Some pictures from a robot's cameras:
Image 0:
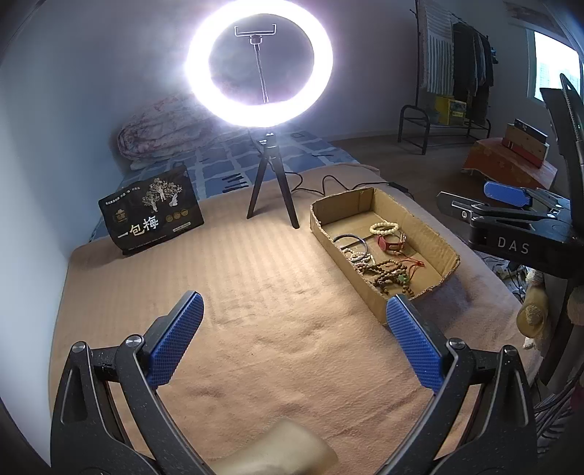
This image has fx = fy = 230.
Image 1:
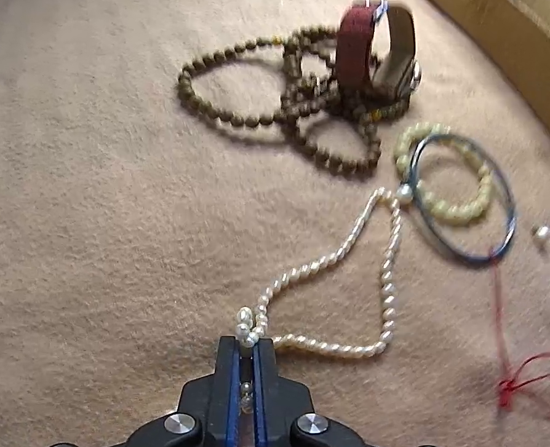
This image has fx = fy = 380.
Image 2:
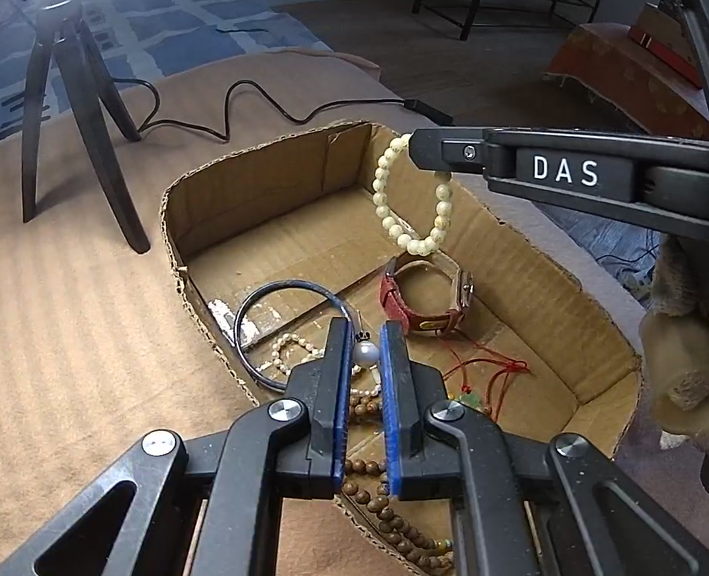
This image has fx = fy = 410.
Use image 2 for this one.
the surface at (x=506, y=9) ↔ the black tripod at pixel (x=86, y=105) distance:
261.0 centimetres
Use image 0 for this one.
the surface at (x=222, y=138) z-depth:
107.4 centimetres
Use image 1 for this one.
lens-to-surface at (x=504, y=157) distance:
20.5 centimetres
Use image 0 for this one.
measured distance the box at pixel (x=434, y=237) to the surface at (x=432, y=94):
206.4 centimetres
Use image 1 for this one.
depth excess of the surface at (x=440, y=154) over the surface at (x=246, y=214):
3.8 centimetres
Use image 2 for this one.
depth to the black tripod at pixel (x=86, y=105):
19.5 centimetres
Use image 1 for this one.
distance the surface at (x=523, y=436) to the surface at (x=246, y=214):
16.8 centimetres
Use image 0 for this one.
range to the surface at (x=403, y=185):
122.0 centimetres
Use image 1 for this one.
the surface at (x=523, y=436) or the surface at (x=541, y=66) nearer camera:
the surface at (x=523, y=436)
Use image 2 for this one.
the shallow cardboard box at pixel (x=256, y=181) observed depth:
25.3 centimetres
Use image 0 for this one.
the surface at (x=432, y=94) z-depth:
153.6 centimetres
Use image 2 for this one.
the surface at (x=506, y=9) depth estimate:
194.2 centimetres
